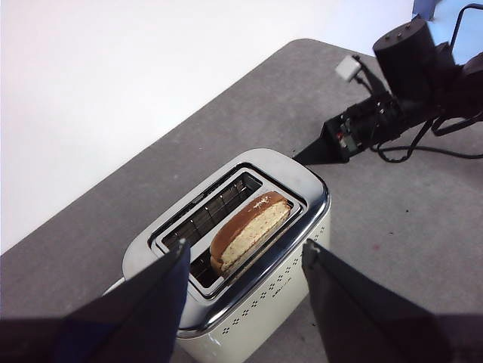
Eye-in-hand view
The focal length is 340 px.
<question>whats the distance gripper tips -> the toaster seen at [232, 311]
Roughly is fine.</question>
<answer>About 24 centimeters</answer>
<question>Are my finger tips less than 50 centimeters off from the bread? Return a boolean.</question>
<answer>True</answer>
